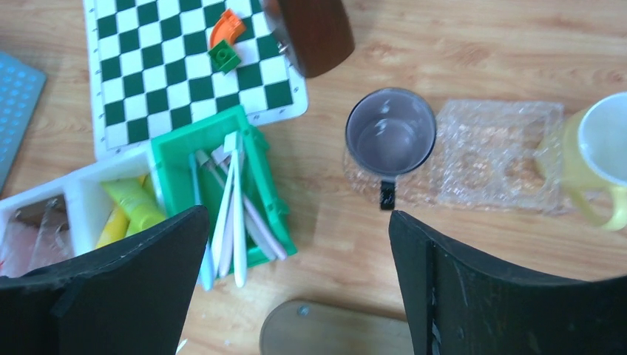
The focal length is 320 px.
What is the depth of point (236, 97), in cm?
44.8
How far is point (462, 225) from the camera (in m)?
0.375
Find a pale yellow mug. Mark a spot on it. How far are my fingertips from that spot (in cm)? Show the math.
Where the fingertips would meet: pixel (297, 214), depth ≈ 14.9 cm
Pale yellow mug: pixel (593, 134), depth ≈ 28.7 cm
Forward = object depth - fingertip depth = 28.7 - 14.9 = 13.8 cm
Right of the fingertips ≈ 26.5 cm
Down from the fingertips ≈ -5.5 cm
Total distance = sqrt(forward^2 + right^2 + down^2) = sqrt(13.8^2 + 26.5^2 + (-5.5)^2) = 30.4 cm
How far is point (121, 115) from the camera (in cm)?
48.1
